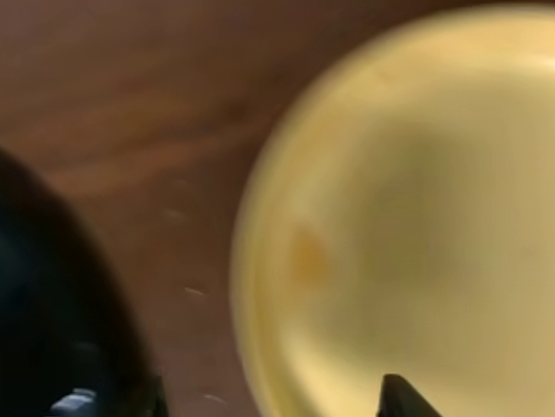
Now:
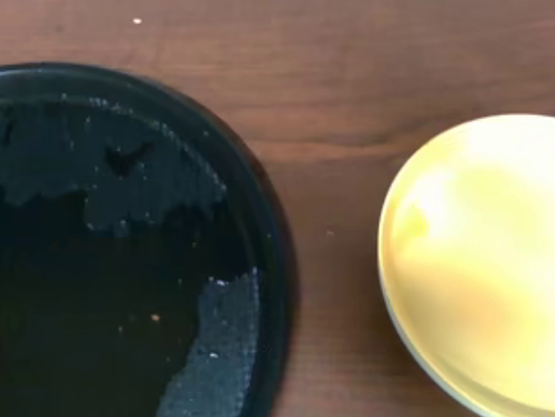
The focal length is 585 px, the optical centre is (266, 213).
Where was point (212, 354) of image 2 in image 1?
out of view
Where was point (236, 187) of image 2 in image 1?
[34, 260]
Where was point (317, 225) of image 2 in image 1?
[169, 285]
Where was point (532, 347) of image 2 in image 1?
[539, 415]
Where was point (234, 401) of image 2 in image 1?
out of view
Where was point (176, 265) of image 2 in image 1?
out of view
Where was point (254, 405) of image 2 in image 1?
out of view
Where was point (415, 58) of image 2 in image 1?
out of view
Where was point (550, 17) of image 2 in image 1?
out of view
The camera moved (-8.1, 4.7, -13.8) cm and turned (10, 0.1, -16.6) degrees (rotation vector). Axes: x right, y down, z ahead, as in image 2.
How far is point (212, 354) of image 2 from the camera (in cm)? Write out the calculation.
Same point in image 1: out of view, so can't triangulate
Depth by eye: about 32.1 cm
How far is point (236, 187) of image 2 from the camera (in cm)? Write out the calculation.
Same point in image 1: (34, 260)
Lens distortion: small
With the camera's turn undone = (34, 260) rotated by (-10, -0.1, 16.6) degrees = (10, 293)
Shift in x = 10 - 236 = -226 px
Pixels from centre = 10 - 266 = -256 px
Depth = (focal length * move right - pixels from centre * move ahead) / shift = (585 * (-8.1) - (-256) * (-13.8)) / (-226) = (-4738.5 - 3532.8) / (-226) = -8271.3 / (-226) = 36.6 cm
